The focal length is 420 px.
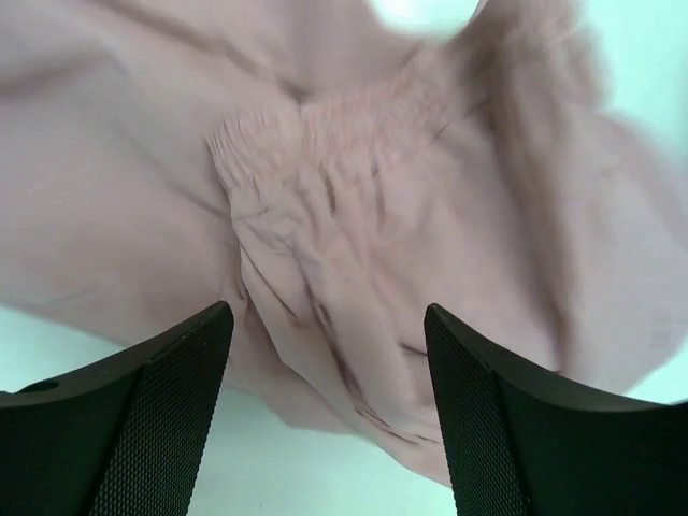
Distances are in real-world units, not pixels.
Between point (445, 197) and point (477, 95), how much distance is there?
6.6cm

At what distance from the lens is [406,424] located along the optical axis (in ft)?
0.860

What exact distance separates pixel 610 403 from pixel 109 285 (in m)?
0.253

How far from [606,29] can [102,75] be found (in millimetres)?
318

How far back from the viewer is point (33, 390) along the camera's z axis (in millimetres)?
74

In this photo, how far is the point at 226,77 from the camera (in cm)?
23.9

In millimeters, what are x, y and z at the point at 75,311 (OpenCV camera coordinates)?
(-157, 27, 243)

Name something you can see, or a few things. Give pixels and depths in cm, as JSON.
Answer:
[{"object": "gathered waistband", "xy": [313, 129], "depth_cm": 25.0}]

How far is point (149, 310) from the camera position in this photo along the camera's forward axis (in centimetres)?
25.0

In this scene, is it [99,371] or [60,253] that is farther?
[60,253]

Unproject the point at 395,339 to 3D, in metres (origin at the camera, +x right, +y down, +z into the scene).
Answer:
(0.031, 0.045, 0.255)

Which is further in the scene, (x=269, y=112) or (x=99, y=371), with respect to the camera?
(x=269, y=112)

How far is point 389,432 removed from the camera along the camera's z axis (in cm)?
27.4

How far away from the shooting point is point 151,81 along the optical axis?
0.759 feet

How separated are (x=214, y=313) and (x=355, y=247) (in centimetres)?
13.3

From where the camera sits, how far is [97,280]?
9.52 inches

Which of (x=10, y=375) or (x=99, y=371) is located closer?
(x=99, y=371)

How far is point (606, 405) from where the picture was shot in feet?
0.207
